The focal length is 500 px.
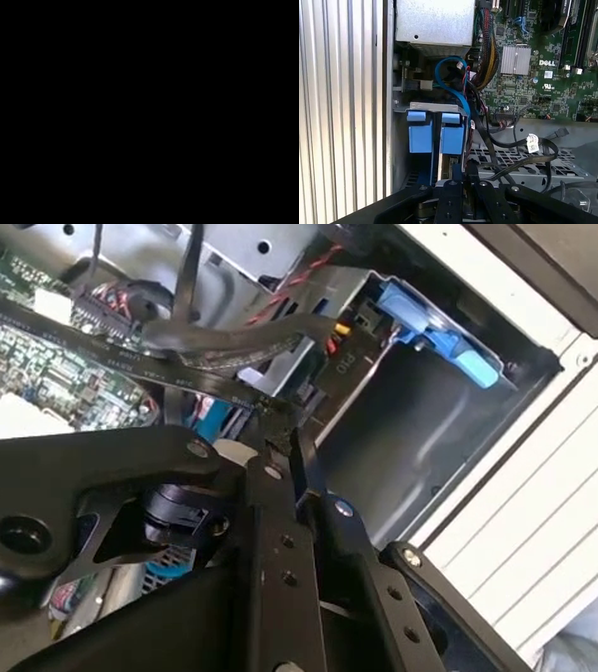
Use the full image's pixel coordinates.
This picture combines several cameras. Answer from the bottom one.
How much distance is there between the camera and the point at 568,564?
415 mm

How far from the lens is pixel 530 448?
1.216 feet

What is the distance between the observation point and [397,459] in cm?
22.5

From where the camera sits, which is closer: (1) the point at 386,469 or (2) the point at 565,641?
(1) the point at 386,469

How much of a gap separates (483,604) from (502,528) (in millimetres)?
73

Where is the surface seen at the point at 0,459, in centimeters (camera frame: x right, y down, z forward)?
(-4.6, 0.2, 7.4)

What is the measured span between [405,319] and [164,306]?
160 mm

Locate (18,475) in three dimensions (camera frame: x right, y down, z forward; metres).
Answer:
(-0.043, 0.004, 0.073)

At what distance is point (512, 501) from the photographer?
38.5cm

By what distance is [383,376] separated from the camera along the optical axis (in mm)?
277

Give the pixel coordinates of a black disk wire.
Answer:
(200, 354)

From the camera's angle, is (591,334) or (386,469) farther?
(386,469)

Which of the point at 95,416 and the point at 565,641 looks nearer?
the point at 95,416

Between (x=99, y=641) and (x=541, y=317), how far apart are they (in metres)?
0.150

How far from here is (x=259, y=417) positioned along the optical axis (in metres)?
0.149

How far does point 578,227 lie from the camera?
147 mm

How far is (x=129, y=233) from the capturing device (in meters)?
0.273

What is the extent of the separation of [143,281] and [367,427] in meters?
0.144
